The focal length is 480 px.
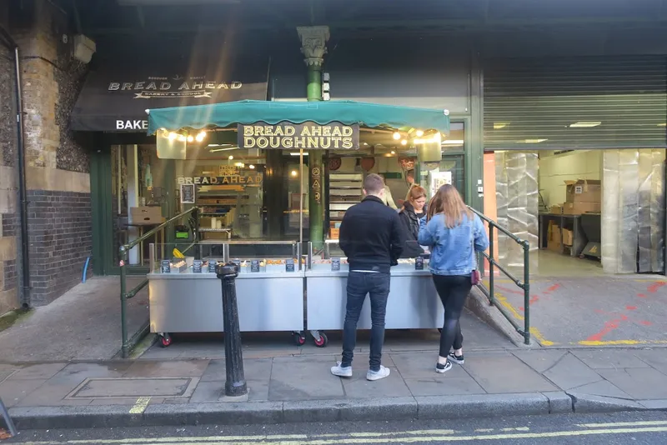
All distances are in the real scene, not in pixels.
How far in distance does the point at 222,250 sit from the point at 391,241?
2122 millimetres

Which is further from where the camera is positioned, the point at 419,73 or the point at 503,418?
the point at 419,73

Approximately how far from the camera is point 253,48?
802cm

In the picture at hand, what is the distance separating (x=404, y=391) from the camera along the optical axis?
13.5 feet

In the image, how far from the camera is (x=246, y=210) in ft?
29.3

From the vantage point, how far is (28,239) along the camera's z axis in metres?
6.64

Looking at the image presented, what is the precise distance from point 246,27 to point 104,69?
2.46m

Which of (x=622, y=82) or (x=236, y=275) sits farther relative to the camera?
(x=622, y=82)

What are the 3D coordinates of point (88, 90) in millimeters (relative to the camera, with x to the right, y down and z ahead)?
(-3867, -2089, 7531)

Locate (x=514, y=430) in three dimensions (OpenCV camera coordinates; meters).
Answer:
(1.38, 1.59, 3.63)

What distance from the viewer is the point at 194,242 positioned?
5.55 metres

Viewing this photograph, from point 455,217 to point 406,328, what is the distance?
1.57 m

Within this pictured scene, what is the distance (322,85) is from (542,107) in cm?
369

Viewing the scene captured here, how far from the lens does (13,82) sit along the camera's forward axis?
21.5 feet

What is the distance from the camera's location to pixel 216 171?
29.0ft

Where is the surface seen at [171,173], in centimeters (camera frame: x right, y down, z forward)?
(-297, -89, 874)

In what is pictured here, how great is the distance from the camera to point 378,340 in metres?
4.35

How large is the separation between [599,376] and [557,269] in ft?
15.3

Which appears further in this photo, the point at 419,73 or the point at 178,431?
the point at 419,73

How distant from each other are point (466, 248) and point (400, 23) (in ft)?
14.8

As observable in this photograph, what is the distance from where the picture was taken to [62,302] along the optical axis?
22.4ft

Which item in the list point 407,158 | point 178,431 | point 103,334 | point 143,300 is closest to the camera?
point 178,431

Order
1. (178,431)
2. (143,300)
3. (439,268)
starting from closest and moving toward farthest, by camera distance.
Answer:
(178,431) → (439,268) → (143,300)
